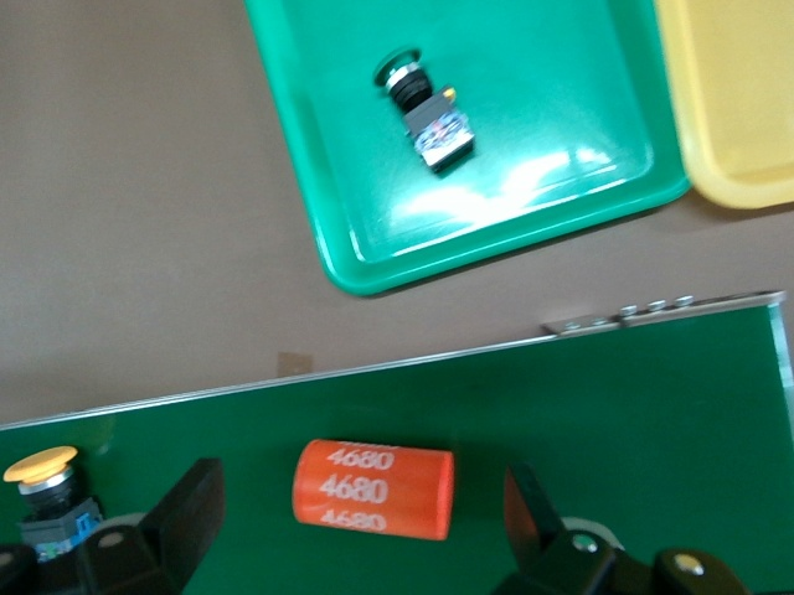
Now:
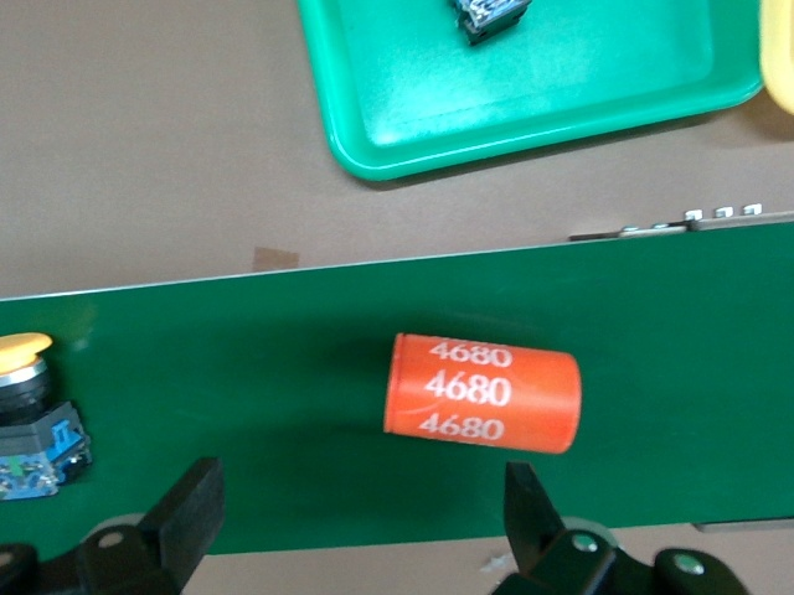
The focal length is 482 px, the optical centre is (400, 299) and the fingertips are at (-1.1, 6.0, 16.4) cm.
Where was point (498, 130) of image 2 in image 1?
[463, 243]
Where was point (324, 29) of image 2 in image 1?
[313, 177]
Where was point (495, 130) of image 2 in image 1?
[461, 243]
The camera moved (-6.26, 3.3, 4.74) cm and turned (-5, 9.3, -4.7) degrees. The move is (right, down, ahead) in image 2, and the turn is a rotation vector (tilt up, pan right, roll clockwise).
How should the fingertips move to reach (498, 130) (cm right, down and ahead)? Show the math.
Same point in image 1: (463, 243)
Lens distortion: small
With the camera's turn undone = (463, 243) rotated by (5, -9.3, 4.7) degrees = (391, 203)
Disparity in x = 391 - 498 = -107 px
Pixels from centre = 391 - 400 = -9 px
Depth = (focal length × move right - pixels from centre × move ahead) / disparity = (482 × (-6.26) - (-9) × 4.74) / (-107) = (-3017.32 - (-42.66)) / (-107) = -2974.66 / (-107) = 27.8 cm
Right of the camera = (x - centre x) × depth / focal length = (498 - 400) × 27.8 / 482 = 5.7 cm
Down from the camera = (y - centre y) × depth / focal length = (130 - 299) × 27.8 / 482 = -9.7 cm
From the fingertips = (right, down, depth) - fingertips = (5.7, -9.7, 27.8) - (-1.1, 6.0, 16.4) = (6.8, -15.7, 11.4) cm
Between the fingers? no
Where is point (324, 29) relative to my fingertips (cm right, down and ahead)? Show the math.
Same point in image 1: (313, 177)
Lens distortion: small
With the camera's turn undone = (313, 177) rotated by (5, -9.3, 4.7) degrees = (238, 114)
Disparity in x = 238 - 324 = -86 px
Pixels from centre = 238 - 400 = -162 px
Depth = (focal length × move right - pixels from centre × move ahead) / disparity = (482 × (-6.26) - (-162) × 4.74) / (-86) = (-3017.32 - (-767.88)) / (-86) = -2249.44 / (-86) = 26.2 cm
Right of the camera ≈ -4.2 cm
Down from the camera ≈ -14.9 cm
From the fingertips = (right, down, depth) - fingertips = (-4.2, -14.9, 26.2) - (-1.1, 6.0, 16.4) = (-3.1, -20.9, 9.8) cm
Between the fingers? no
